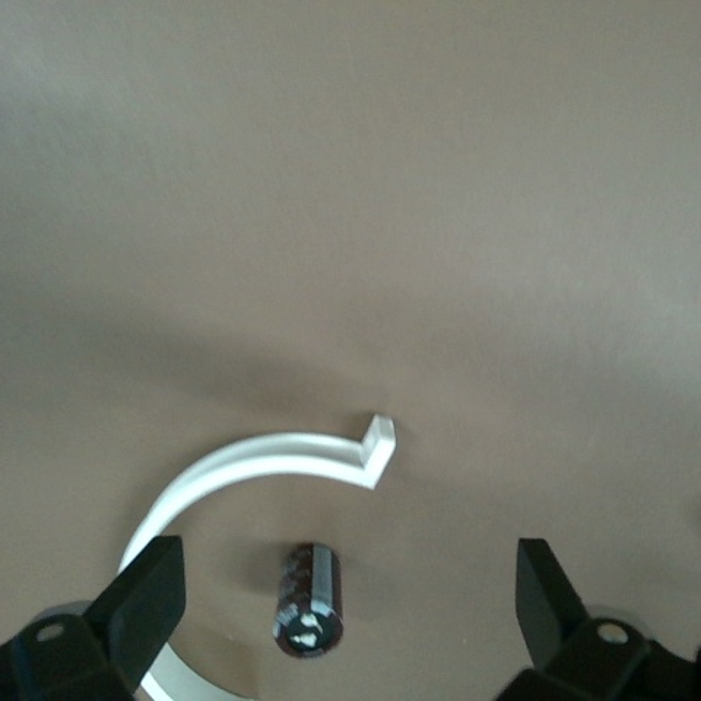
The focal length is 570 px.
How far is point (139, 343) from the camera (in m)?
0.248
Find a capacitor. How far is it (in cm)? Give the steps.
Location: (310, 599)
Edges: (308, 544), (308, 656)
Span in pixels = 656 - 544 = 112 px
True span: about 5.0 cm
Distance from the camera = focal length * true span / span in pixels = 570 * 5.0 / 112 = 25.4 cm
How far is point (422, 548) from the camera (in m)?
0.284
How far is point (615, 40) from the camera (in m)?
0.236
